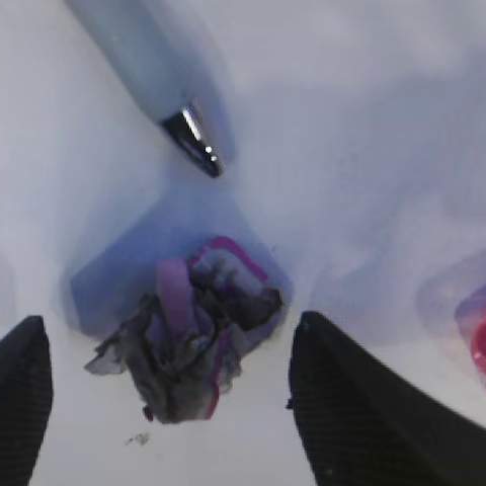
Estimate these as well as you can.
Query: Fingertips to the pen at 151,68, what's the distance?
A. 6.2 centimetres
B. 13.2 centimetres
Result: A
